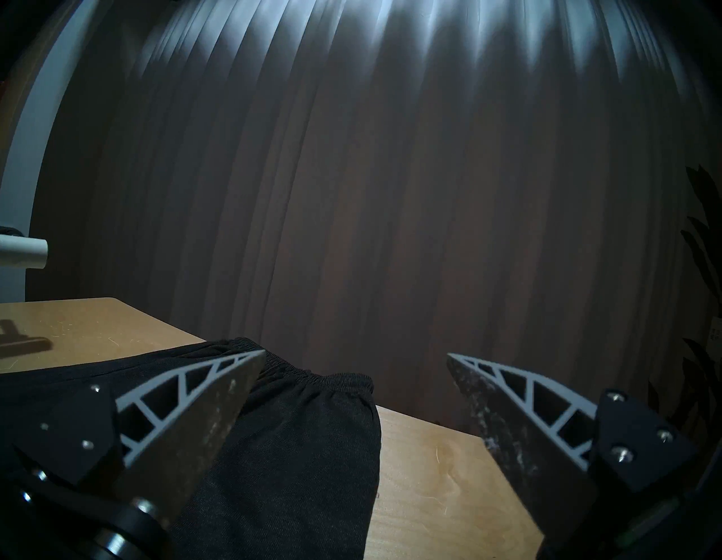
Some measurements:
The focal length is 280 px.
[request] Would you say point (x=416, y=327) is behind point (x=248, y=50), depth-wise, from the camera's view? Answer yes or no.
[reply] no
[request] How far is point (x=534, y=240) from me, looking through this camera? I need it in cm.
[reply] 90.6
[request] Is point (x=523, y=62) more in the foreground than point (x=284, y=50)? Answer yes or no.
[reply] yes
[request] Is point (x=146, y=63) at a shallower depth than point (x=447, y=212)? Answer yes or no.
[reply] no
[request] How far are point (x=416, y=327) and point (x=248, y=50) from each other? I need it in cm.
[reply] 165.8
